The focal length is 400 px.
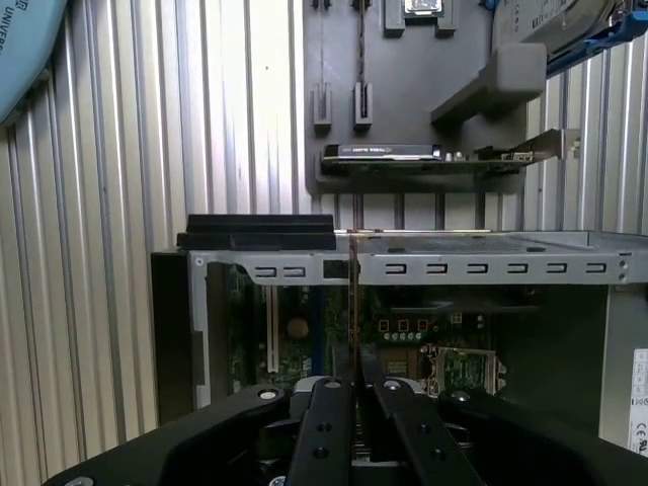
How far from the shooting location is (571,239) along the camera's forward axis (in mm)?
379

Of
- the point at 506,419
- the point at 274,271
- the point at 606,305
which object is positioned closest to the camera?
the point at 506,419

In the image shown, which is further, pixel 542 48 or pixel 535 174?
pixel 535 174

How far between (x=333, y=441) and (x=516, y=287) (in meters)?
0.19

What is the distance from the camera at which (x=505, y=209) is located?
385 millimetres

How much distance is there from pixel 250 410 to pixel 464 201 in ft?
1.08

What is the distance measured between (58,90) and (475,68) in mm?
380

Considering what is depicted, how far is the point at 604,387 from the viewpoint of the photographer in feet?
0.79

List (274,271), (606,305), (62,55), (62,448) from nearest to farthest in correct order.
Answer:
(274,271) < (606,305) < (62,55) < (62,448)

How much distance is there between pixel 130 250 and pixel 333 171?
208mm

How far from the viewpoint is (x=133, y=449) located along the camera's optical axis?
0.08 m

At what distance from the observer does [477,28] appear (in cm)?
35.8

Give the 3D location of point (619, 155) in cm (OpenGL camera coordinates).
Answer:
(28.5, 9.0, -38.3)

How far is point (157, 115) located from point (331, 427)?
0.35m

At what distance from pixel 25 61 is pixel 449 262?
370mm

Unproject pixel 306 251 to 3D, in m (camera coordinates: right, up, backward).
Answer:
(-0.010, -0.002, -0.218)

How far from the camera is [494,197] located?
1.260 feet

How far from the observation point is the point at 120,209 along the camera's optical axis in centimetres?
37.2

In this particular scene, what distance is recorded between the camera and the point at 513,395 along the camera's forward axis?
34.6 cm

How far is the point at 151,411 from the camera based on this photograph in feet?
1.29

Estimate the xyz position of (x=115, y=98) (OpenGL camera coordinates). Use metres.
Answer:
(-0.191, 0.137, -0.363)

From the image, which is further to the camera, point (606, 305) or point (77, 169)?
point (77, 169)

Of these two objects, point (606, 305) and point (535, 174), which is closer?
point (606, 305)
